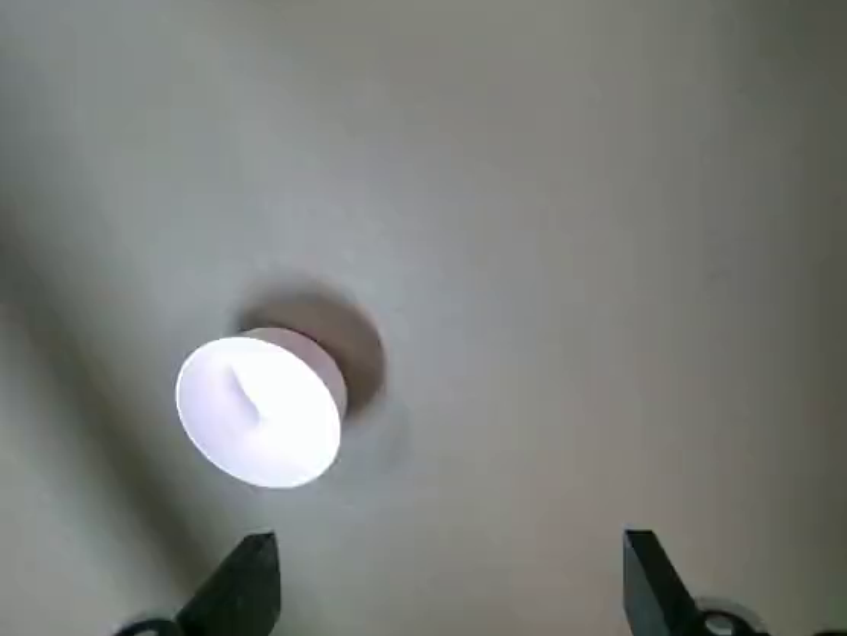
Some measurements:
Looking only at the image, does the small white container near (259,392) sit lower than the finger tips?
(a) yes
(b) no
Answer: (b)
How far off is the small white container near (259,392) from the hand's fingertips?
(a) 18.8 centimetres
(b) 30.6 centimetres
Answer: (b)
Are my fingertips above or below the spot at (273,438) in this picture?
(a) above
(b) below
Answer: (b)
